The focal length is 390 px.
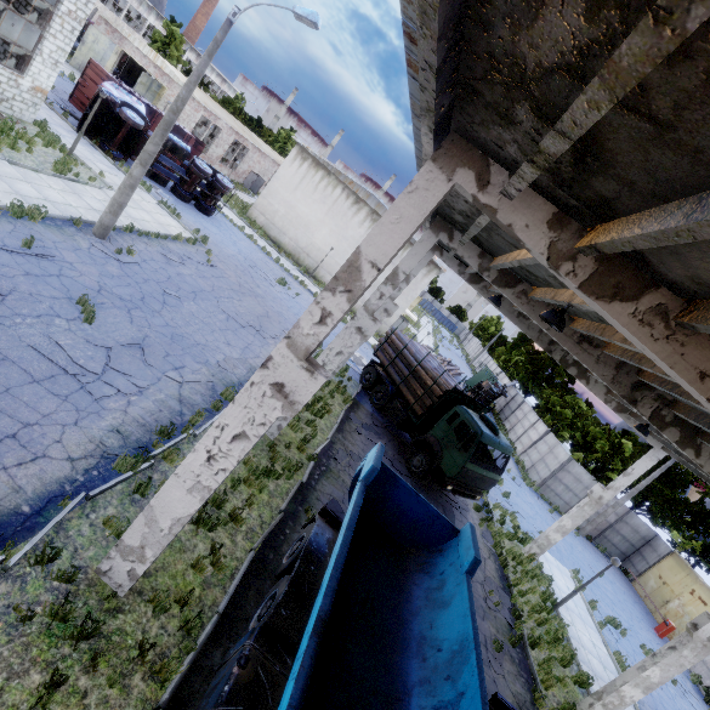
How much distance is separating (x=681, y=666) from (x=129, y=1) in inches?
3399

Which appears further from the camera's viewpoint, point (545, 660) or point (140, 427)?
point (545, 660)

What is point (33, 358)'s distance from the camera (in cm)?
838

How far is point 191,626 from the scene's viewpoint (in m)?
6.36

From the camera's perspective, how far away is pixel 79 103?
24.9 m

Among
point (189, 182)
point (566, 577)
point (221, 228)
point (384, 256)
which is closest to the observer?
point (384, 256)

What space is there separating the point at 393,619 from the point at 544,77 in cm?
800

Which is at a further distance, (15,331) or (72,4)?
(72,4)

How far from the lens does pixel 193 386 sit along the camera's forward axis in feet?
37.2

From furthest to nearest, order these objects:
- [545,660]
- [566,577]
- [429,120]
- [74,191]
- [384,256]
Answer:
[566,577], [74,191], [545,660], [384,256], [429,120]

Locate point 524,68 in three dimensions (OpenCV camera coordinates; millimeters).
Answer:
(1126, -1900, 2494)

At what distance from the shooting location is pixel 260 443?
11.4m

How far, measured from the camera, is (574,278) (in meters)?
4.14

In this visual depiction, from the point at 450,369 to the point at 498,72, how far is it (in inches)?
1718

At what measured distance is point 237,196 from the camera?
3948cm

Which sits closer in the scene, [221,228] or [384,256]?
[384,256]

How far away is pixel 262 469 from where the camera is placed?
405 inches

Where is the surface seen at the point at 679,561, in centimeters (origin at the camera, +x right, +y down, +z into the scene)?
(2214, 1404, 2658)

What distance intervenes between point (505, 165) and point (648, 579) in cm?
3492

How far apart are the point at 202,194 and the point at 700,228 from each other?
28945 mm

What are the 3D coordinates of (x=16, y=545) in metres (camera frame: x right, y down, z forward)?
(-4.88, 2.74, 5.78)

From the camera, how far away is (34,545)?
593 cm

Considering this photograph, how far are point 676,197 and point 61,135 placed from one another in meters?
26.1
